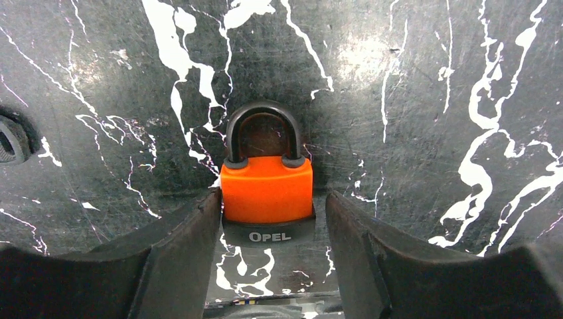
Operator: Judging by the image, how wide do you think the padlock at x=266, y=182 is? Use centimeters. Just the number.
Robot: 4.0
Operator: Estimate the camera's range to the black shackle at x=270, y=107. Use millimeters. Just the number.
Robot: 117
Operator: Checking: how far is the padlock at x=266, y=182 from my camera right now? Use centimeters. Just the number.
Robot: 12.6
